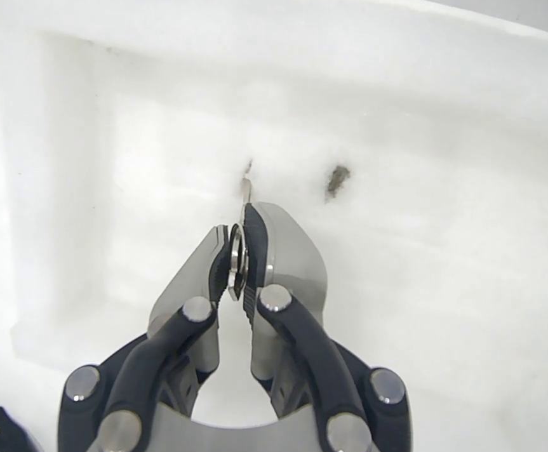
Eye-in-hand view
Operator: Give an estimate of the distance between the tray located at (42,92) and the key located at (235,264). [millimetres] Number only.
Robot: 132
Operator: Depth reading at the tray located at (42,92)? [millimetres] Number only.
Robot: 137
Operator: quick q: the key located at (235,264) farther from cam than the spot at pixel (233,412)? Write 1 for yes and 0 for no.
Robot: 0
